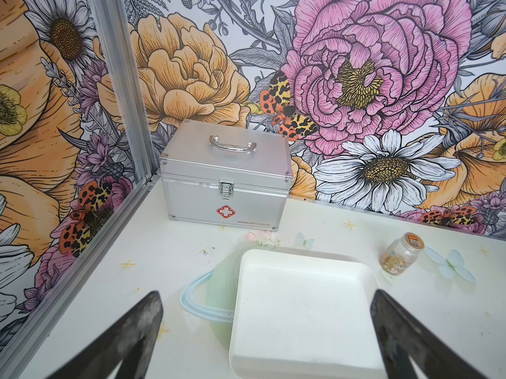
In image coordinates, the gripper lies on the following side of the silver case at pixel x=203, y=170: right.
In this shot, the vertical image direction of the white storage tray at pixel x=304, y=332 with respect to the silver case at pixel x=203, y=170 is down.
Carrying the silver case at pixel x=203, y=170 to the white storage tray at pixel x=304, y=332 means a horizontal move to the right in the frame.
